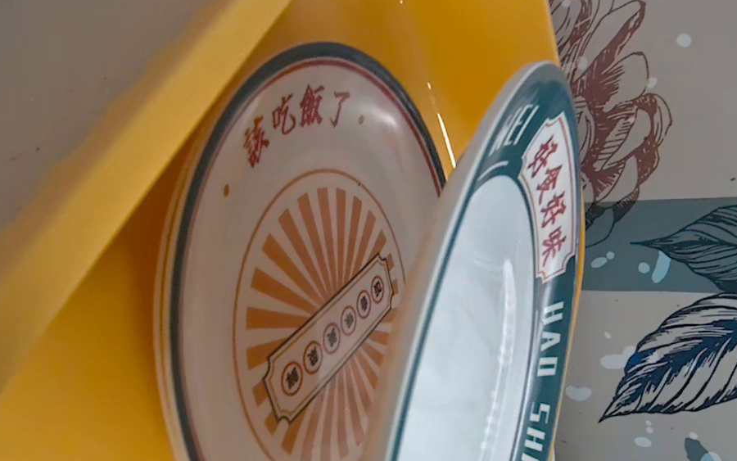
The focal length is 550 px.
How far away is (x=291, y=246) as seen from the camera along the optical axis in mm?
193

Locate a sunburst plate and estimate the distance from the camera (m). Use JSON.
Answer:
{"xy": [295, 326], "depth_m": 0.193}

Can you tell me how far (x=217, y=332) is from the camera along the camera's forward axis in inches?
6.39

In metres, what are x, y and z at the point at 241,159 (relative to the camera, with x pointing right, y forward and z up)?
(-0.038, 0.167, 0.019)

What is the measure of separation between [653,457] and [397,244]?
0.484m

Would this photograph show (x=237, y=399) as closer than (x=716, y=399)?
Yes

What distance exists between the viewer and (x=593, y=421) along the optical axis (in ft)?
1.983

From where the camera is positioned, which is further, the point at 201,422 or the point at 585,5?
the point at 585,5

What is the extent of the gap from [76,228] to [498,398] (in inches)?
5.94

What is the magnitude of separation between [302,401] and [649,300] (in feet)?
1.518

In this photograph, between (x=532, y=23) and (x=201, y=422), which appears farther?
(x=532, y=23)

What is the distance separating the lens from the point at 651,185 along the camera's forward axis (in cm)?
52.9

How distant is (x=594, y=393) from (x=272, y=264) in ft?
1.714

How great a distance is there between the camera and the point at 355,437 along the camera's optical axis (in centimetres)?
22.2

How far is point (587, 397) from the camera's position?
0.603 metres

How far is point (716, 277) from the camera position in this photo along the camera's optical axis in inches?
20.15

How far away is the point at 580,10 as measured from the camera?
536 mm

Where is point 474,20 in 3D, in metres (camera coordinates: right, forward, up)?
(0.052, 0.283, 0.095)
